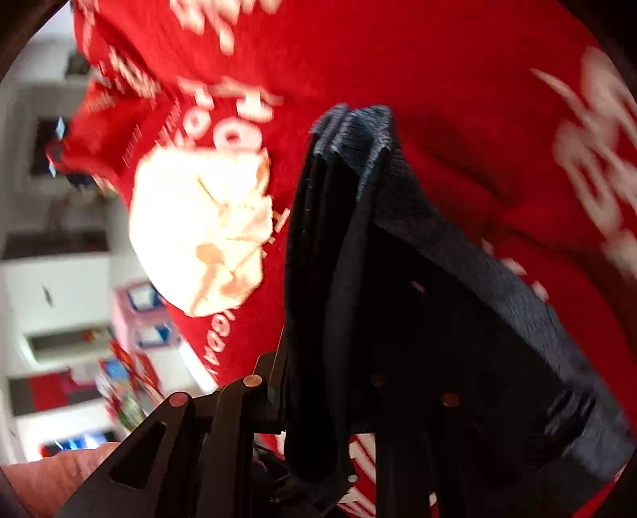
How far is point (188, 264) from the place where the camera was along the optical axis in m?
0.44

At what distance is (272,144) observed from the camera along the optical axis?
0.33m

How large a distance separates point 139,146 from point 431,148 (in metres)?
1.03

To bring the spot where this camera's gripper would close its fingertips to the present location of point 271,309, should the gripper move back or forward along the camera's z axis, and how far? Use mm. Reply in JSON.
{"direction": "forward", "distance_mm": 201}

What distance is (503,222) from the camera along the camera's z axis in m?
0.19

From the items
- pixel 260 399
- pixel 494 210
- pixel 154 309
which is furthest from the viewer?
pixel 154 309

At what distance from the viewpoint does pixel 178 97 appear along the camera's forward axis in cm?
53.3

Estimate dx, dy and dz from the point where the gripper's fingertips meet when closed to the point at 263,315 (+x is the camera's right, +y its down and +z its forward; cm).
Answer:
(-7.2, 2.8, 20.9)

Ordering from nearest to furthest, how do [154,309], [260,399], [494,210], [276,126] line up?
[260,399] < [494,210] < [276,126] < [154,309]

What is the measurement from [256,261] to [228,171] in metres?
0.17

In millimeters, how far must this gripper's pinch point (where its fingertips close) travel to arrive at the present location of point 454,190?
209

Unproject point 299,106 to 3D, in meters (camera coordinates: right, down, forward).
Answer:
(-0.021, -0.234, 0.297)

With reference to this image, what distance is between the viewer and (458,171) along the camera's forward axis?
8.28 inches

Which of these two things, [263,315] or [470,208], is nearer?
[470,208]

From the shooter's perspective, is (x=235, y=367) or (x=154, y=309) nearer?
(x=235, y=367)

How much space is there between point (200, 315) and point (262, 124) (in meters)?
0.35

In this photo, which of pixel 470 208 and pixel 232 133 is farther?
pixel 232 133

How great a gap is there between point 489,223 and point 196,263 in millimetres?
457

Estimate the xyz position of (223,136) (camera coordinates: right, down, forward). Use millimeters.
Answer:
(-172, -252, 395)

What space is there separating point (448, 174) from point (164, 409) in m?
0.29

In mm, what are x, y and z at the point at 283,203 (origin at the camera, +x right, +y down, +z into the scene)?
(-41, -88, 320)

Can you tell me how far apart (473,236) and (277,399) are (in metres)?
0.24

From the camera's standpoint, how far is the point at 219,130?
401 millimetres

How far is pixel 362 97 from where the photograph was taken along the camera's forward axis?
0.21 meters

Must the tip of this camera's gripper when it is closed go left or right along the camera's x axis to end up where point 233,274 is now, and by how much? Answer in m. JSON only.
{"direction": "left", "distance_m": 0.126}

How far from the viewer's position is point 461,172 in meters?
0.21

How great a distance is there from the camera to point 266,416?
2.80 inches
